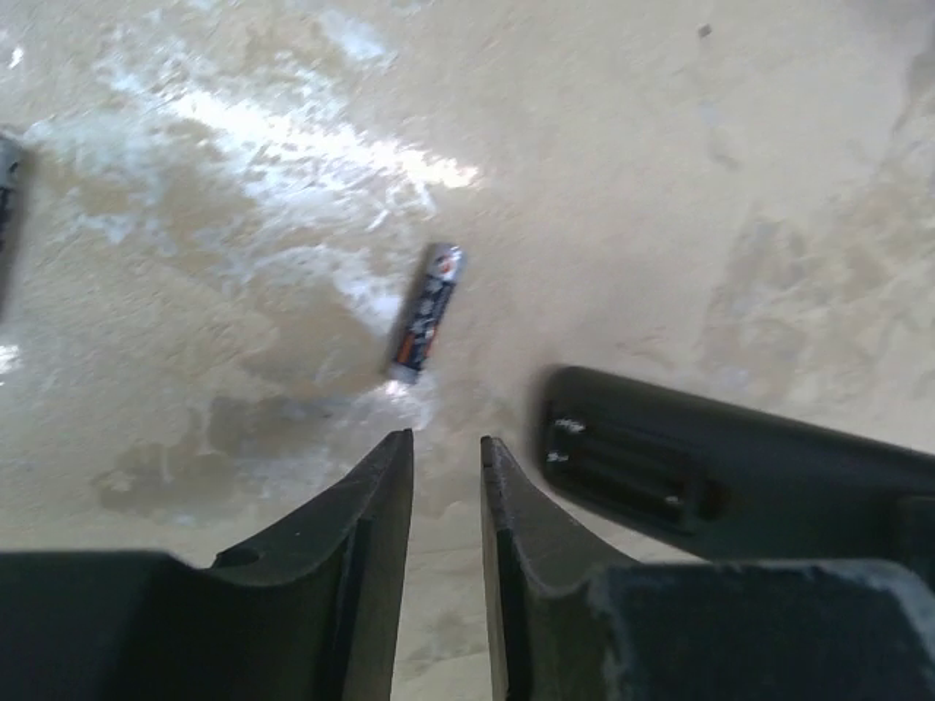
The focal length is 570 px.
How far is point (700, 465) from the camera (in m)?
0.155
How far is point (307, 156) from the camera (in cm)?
15.0
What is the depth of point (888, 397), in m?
0.316
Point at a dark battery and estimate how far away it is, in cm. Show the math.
Pixel: (446, 259)
Edges: (402, 382), (452, 243)
Span in pixels = sqrt((452 - 402)^2 + (382 - 243)^2) = 148 px
True span: about 4.4 cm
Distance = focal length * true span / span in pixels = 570 * 4.4 / 148 = 16.9 cm
